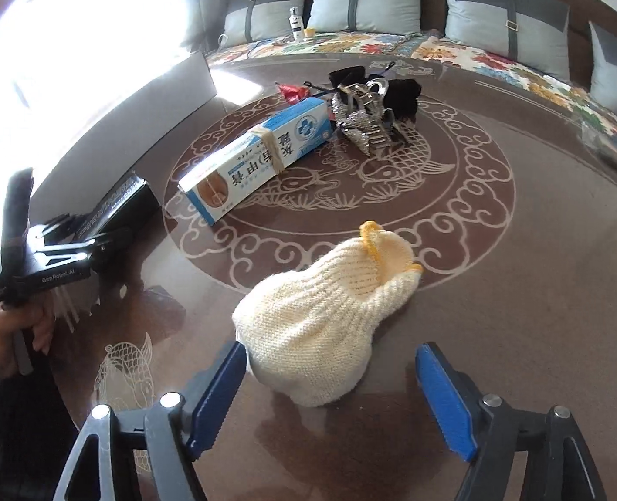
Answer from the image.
Compared with point (x=493, y=290), point (x=328, y=188) is farther from the lens by 3in.
Looking at point (x=226, y=54) and point (x=353, y=391), what sits nearer the lens is point (x=353, y=391).
Relative to the camera, point (x=309, y=405) sits at a depth of 4in.
Measured in 3D, the distance from point (x=353, y=391) to point (x=328, y=188) is 6in.
The estimated depth of point (x=471, y=93) from the camera is 11in.
The distance from the camera to point (x=249, y=144) is 8in.
Straight-line distance, point (x=493, y=290) to point (x=226, y=54): 59in.
